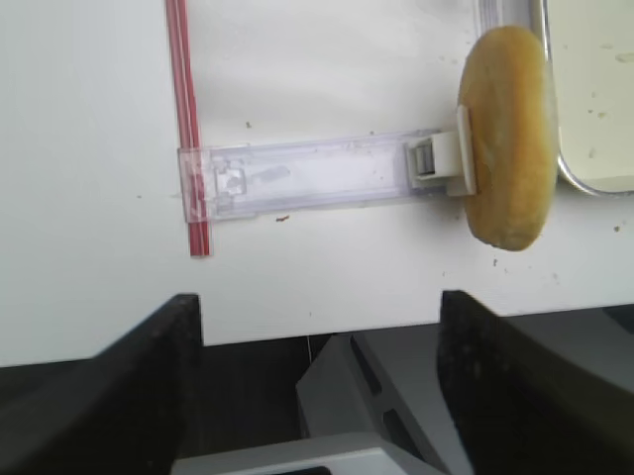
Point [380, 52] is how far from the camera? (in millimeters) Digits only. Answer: 262
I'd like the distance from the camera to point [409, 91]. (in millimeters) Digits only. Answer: 263
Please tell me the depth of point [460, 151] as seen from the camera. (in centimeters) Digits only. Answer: 21.9
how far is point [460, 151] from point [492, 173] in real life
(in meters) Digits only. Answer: 0.029
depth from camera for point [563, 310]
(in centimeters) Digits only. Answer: 27.2
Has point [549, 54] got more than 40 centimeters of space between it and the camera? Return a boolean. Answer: false
